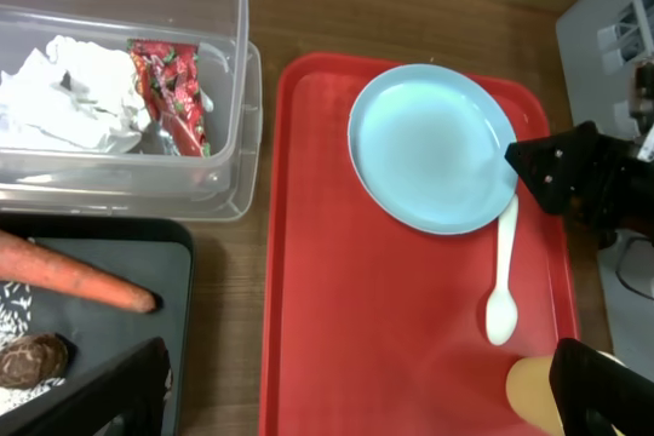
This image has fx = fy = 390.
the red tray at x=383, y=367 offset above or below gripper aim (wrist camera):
20cm down
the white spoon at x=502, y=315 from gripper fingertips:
31cm
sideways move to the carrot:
25cm left
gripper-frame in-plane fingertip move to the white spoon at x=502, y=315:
13cm right / 17cm down
